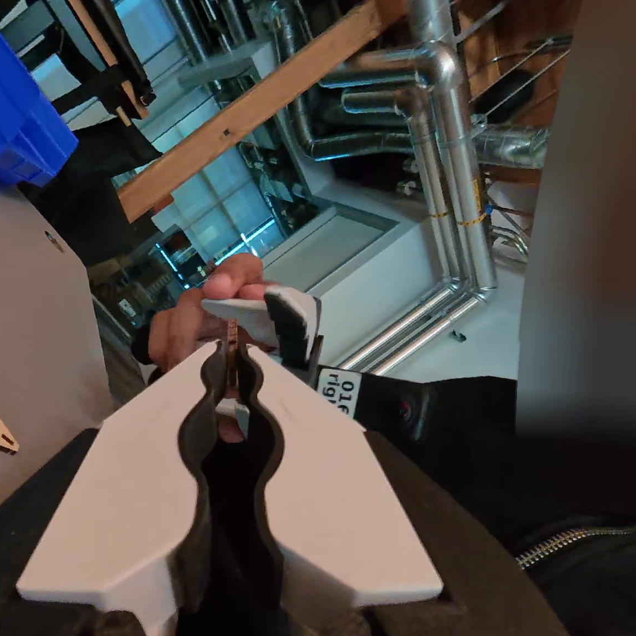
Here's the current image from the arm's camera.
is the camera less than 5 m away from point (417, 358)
Yes.
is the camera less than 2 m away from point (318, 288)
No.
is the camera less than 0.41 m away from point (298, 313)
Yes.
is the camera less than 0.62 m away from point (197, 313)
Yes.
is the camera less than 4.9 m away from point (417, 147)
Yes.
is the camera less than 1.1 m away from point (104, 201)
No.
